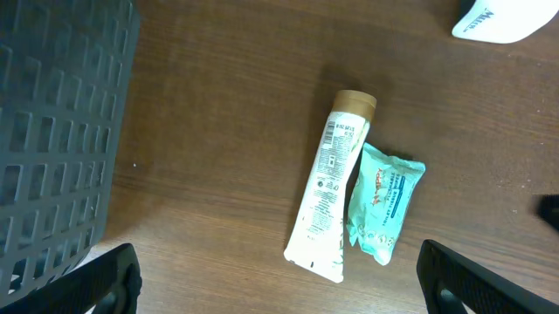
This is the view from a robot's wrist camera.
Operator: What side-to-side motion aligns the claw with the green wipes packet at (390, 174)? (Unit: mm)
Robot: Right by 125mm
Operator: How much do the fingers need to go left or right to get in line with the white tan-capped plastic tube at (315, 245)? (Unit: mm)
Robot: Right by 41mm
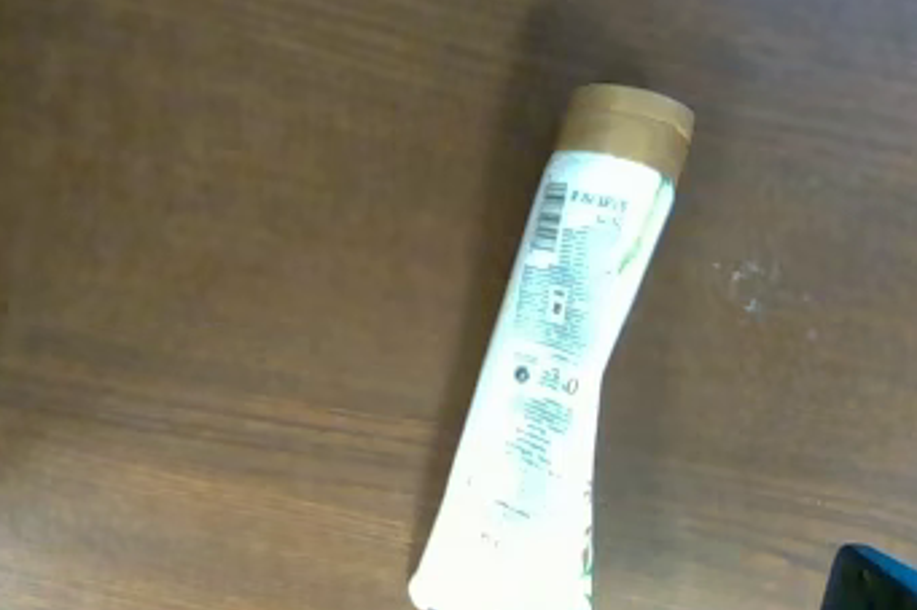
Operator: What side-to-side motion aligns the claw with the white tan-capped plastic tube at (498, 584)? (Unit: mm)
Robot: Right by 38mm
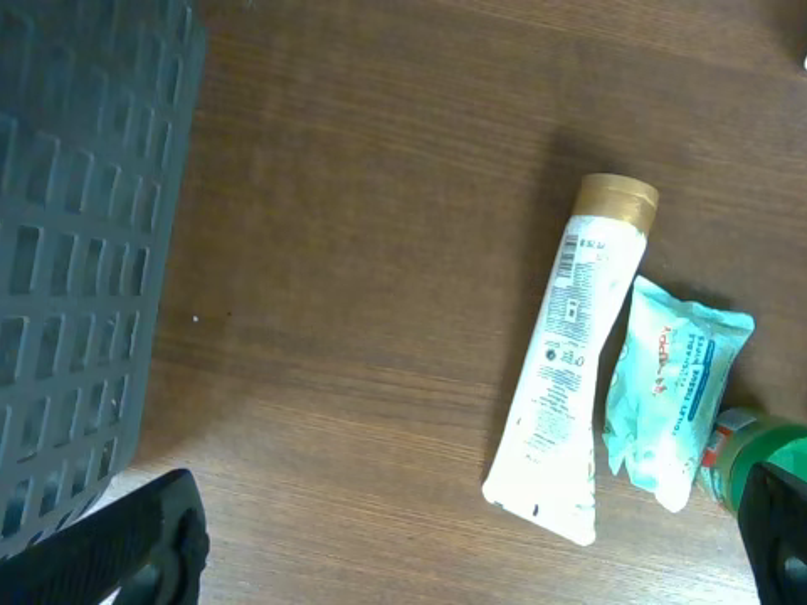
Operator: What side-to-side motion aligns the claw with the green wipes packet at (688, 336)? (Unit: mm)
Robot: Right by 125mm
